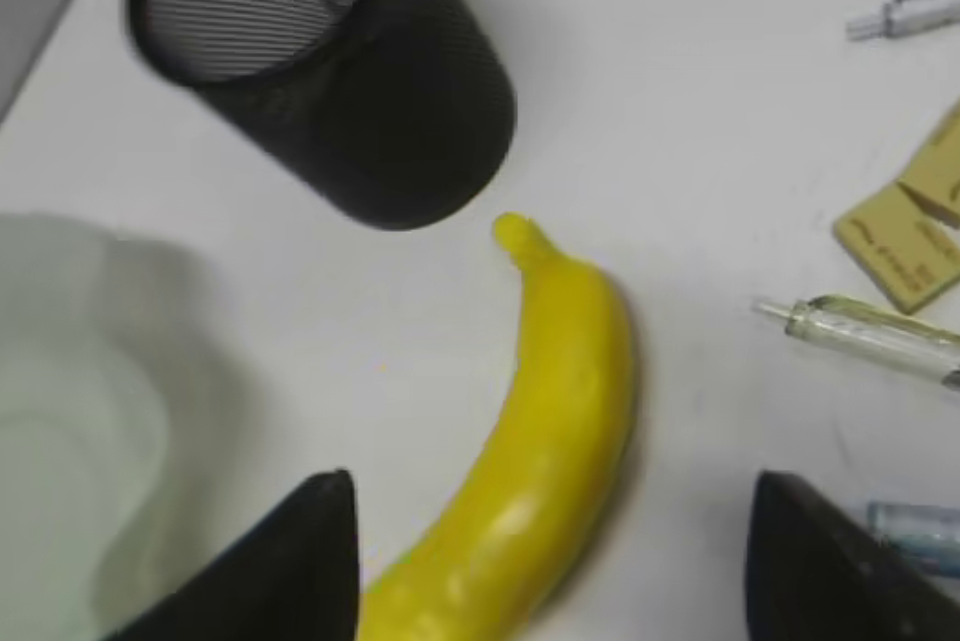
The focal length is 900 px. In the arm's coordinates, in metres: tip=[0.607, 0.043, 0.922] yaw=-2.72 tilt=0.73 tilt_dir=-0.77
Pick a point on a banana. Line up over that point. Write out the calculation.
Banana: pixel (529, 476)
Where the gripper would land: (706, 570)
Gap right in the image ≈ -0.043 m
Gap up in the image ≈ 0.024 m
Image right, in the arm's axes = (cos(yaw), sin(yaw)) = (cos(-2.72), sin(-2.72)) = (-0.912, -0.409)
Image up, in the arm's axes = (-sin(yaw), cos(yaw)) = (0.409, -0.912)
Move = gap right * image right + gap up * image up = -0.043 * (-0.912, -0.409) + 0.024 * (0.409, -0.912) = (0.049, -0.004) m
New position = tip + move = (0.607, 0.043) + (0.049, -0.004) = (0.656, 0.039) m
Length of the move = sqrt(0.049^2 + (-0.004)^2) = 0.049 m
Lined up to begin with (within 0.02 m)? 0.049 >= 0.02, so no
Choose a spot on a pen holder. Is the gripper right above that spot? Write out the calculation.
Pen holder: pixel (336, 63)
Where the gripper would land: (706, 570)
Gap right in the image ≈ -0.076 m
Gap up in the image ≈ 0.124 m
Image right, in the arm's axes = (cos(yaw), sin(yaw)) = (cos(-2.72), sin(-2.72)) = (-0.912, -0.409)
Image up, in the arm's axes = (-sin(yaw), cos(yaw)) = (0.409, -0.912)
Move = gap right * image right + gap up * image up = -0.076 * (-0.912, -0.409) + 0.124 * (0.409, -0.912) = (0.120, -0.082) m
New position = tip + move = (0.607, 0.043) + (0.120, -0.082) = (0.727, -0.039) m
Length of the move = sqrt(0.120^2 + (-0.082)^2) = 0.145 m
Lined up (within 0.02 m)? 0.145 >= 0.02, so no
